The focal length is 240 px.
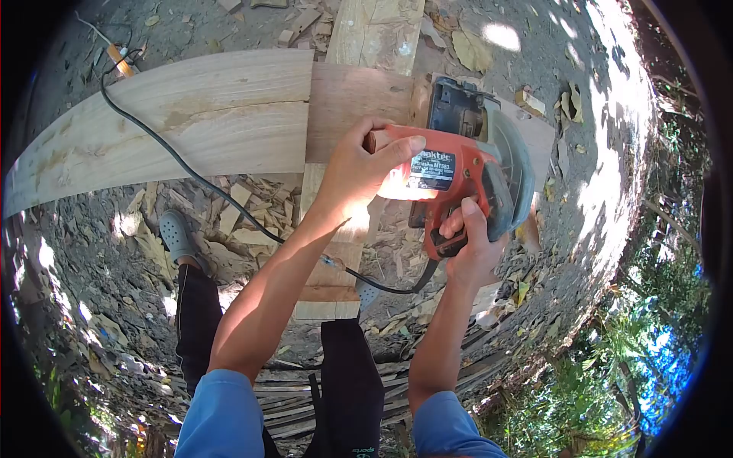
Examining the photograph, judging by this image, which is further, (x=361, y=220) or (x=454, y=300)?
(x=361, y=220)

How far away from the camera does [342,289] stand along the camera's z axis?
639mm

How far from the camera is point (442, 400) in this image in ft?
0.917

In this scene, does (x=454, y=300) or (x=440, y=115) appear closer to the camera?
(x=454, y=300)

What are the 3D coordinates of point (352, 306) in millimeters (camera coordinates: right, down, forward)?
(-26, 214, 607)

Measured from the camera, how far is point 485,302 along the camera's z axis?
0.959 m

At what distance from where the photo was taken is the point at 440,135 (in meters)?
0.257

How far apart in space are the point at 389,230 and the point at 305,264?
0.612 meters

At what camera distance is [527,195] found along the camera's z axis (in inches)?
9.70

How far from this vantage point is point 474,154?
24.3 centimetres

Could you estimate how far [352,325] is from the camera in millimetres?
757

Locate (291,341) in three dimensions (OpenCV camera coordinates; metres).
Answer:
(-0.320, 0.518, 0.938)

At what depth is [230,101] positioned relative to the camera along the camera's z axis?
23.5 centimetres

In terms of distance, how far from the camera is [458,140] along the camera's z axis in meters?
0.264

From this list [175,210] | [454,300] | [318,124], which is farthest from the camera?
[175,210]

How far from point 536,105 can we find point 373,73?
2.931 feet

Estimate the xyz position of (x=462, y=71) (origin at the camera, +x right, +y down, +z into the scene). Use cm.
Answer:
(37.1, -57.6, 66.5)

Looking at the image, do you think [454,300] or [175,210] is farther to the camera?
[175,210]

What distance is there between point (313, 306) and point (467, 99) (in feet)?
1.863

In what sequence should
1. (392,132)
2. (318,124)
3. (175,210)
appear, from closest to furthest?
(392,132) → (318,124) → (175,210)

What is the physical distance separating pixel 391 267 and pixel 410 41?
0.763m

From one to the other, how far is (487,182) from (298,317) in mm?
542

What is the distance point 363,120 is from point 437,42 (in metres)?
0.638
